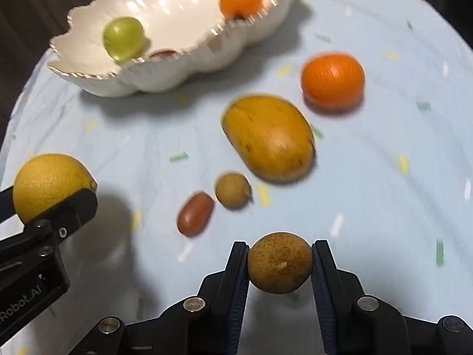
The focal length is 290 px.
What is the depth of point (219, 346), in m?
0.063
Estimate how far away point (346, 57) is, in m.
0.188
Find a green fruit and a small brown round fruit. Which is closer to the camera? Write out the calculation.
Green fruit: pixel (123, 37), depth ≈ 23.6 cm
Small brown round fruit: pixel (279, 262), depth ≈ 10.2 cm
Compare the depths: 10.2 < 23.6
Answer: small brown round fruit
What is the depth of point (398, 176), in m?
0.179
